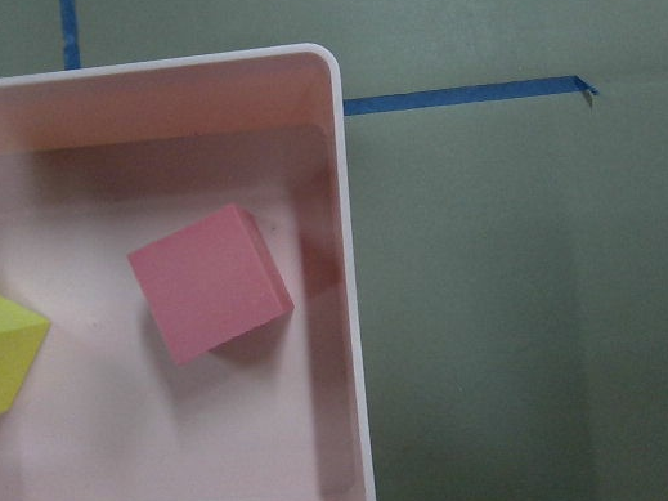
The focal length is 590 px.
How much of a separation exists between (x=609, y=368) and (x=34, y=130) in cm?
35.8

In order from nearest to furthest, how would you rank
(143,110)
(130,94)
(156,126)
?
(130,94), (143,110), (156,126)

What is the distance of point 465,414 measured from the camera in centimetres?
35.5

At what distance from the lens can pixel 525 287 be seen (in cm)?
35.6

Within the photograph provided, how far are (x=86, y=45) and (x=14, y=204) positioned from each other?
109 mm

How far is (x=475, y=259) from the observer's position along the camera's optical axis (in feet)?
1.171

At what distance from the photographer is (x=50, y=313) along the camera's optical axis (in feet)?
1.194

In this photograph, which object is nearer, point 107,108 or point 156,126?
point 107,108

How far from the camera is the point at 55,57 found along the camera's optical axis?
369mm

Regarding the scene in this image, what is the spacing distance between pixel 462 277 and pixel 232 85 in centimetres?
17.3

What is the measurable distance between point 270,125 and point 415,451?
21.3 centimetres

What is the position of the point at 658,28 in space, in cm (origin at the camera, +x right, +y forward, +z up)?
(19.4, 35.5, 13.3)

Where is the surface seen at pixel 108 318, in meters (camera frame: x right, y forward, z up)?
(-0.138, 0.363, -0.042)

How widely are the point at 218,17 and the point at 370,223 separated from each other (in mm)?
159

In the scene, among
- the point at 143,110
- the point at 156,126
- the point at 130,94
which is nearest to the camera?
the point at 130,94

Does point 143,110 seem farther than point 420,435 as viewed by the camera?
No

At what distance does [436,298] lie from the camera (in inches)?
14.07

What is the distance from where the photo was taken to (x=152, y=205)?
0.363 meters

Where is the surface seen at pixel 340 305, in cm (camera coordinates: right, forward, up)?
(0.4, 35.7, -3.3)

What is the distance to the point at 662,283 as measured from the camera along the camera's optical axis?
35.3 centimetres

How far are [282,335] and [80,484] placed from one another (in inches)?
6.03

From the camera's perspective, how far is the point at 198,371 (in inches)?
14.17

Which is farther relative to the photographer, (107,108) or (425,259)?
(425,259)
